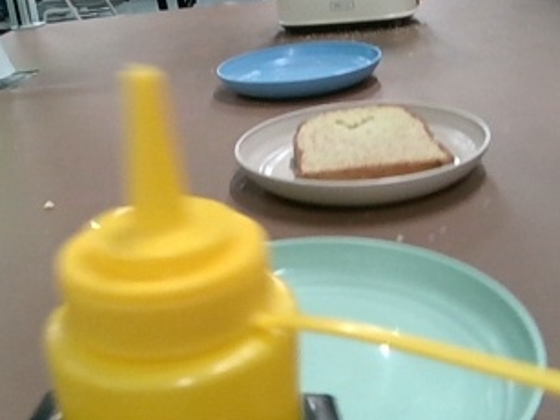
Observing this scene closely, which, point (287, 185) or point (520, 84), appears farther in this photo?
point (520, 84)

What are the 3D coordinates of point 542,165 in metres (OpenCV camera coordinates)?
(0.196, -0.034, 0.539)

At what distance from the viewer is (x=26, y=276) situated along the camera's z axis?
1.479 ft

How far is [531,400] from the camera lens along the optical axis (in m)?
0.27

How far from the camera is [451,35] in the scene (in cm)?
101.5

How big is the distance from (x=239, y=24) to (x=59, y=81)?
414mm

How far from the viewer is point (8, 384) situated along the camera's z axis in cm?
34.4

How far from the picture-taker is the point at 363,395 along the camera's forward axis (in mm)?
307

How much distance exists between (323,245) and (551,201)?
179 mm

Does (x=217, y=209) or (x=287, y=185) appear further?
(x=287, y=185)

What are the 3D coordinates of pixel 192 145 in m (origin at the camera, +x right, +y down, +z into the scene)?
(-0.084, -0.062, 0.671)

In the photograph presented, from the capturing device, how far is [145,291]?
3.89 inches

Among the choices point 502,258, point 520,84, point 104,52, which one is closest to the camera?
point 502,258

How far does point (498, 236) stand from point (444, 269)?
3.63 inches

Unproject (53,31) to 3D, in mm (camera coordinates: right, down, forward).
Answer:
(-483, -379, 1463)

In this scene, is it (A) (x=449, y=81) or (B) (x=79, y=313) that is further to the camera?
(A) (x=449, y=81)

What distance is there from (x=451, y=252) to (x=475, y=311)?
0.297ft

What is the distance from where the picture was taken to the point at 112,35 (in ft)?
4.37

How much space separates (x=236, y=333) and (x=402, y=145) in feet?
1.51

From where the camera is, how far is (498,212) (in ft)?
1.55

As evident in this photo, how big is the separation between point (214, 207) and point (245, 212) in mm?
394

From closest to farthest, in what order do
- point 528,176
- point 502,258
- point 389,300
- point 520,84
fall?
point 389,300 → point 502,258 → point 528,176 → point 520,84

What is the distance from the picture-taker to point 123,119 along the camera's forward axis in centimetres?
77.9
